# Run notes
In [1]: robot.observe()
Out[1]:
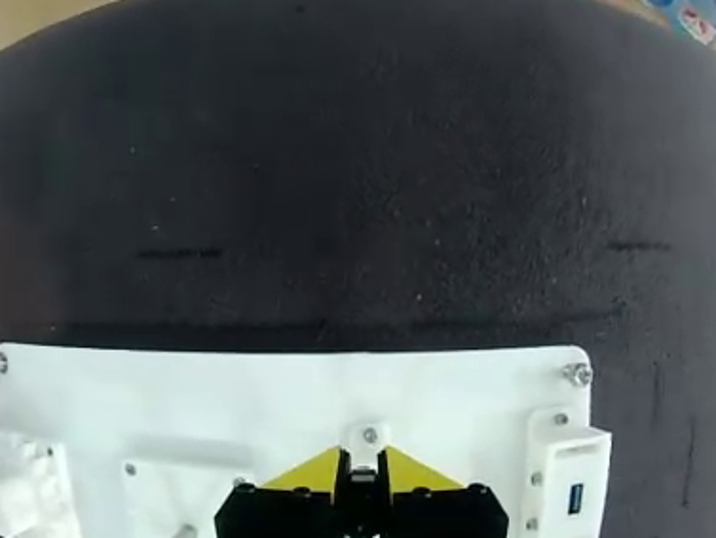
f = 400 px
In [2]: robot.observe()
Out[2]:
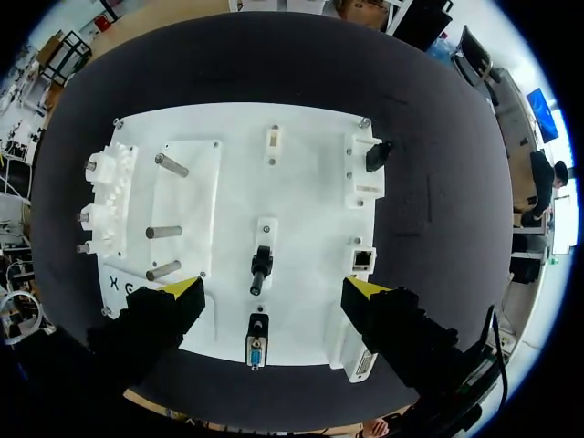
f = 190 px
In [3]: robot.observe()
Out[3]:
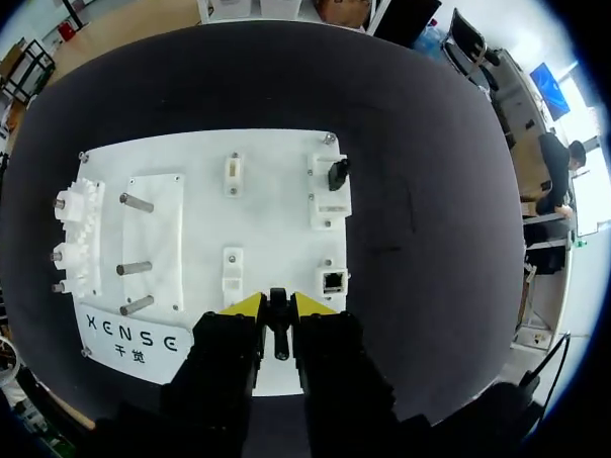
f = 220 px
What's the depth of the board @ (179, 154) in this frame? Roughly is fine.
Around 6 inches.
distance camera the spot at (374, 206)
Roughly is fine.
Somewhere near 8 inches.
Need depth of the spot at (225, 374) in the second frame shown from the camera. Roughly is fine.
Maybe 6 inches.
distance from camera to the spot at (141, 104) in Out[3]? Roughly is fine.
6 inches or so.
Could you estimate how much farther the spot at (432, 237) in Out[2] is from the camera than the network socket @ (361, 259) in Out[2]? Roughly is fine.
1 inch farther.
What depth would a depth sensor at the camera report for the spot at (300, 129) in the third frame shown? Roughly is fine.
I'd estimate 7 inches.
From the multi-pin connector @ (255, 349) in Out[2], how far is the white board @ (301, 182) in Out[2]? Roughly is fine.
It's about 5 inches.
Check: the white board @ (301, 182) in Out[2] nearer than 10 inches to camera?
yes
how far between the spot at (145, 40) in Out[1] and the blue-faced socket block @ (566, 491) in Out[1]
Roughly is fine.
Around 12 inches, point to point.
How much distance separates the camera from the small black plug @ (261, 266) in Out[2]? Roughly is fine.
Maybe 4 inches.
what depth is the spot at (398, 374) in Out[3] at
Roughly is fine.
Close to 8 inches.
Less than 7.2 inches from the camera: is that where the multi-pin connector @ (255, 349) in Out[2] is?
yes
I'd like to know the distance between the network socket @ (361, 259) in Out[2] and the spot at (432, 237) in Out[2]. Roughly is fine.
4 inches or so.
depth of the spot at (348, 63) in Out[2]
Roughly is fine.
The camera is 7 inches from the spot at (348, 63) in Out[2].
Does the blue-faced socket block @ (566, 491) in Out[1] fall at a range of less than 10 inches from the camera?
yes
